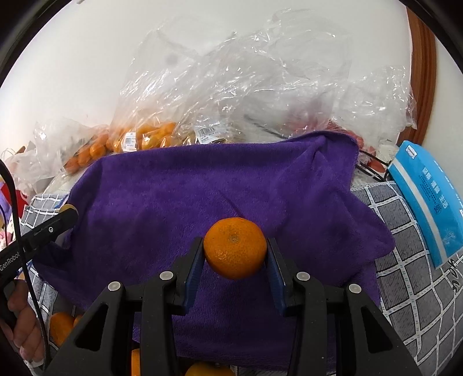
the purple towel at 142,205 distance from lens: 18.8 centimeters
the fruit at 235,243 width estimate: 3.7 centimeters
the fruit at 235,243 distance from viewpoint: 9.7 centimeters
